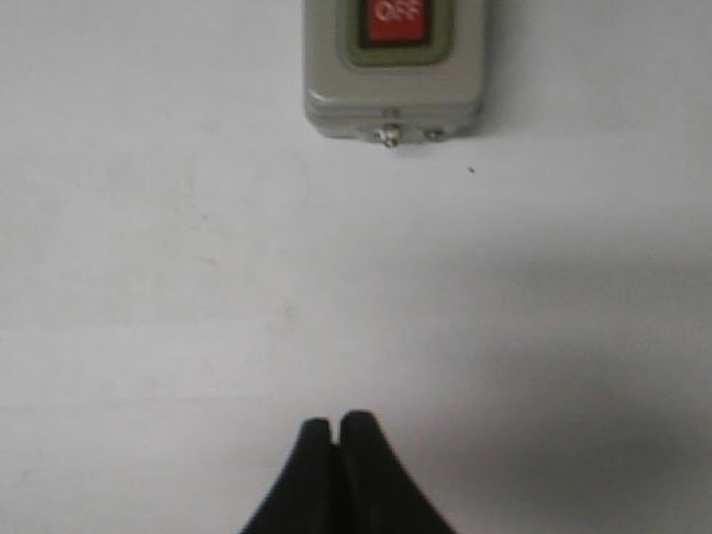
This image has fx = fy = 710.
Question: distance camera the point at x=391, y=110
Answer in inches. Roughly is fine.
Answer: ~9 inches

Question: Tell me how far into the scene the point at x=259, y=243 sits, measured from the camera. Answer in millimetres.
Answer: ~274 millimetres

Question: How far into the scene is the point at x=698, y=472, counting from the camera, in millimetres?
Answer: ~273 millimetres

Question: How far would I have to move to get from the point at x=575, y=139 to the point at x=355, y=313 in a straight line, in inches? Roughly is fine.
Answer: ~4 inches

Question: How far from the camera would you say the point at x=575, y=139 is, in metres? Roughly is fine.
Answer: ~0.28 metres

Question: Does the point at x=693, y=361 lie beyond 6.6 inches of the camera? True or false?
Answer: true

